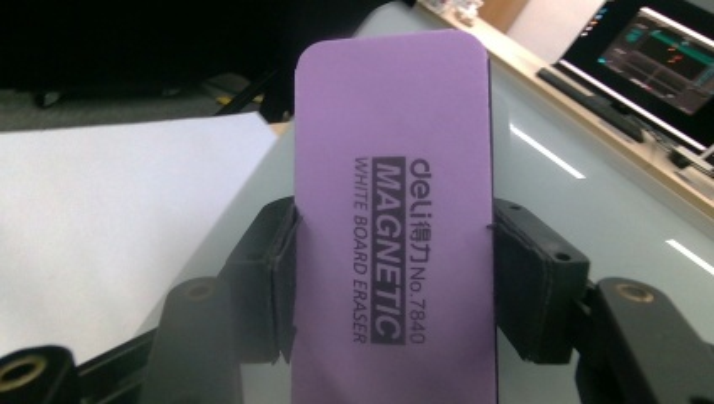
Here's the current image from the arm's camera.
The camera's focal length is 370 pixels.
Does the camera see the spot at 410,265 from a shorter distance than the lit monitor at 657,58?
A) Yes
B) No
A) Yes
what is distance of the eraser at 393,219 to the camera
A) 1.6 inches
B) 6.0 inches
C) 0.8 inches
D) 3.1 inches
D) 3.1 inches
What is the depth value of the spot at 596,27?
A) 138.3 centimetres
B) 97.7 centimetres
A) 138.3 centimetres
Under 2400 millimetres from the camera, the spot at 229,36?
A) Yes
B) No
A) Yes
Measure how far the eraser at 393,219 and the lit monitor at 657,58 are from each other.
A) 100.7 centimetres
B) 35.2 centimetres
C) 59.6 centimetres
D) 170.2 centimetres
D) 170.2 centimetres
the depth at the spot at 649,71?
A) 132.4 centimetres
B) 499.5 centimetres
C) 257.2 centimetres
A) 132.4 centimetres
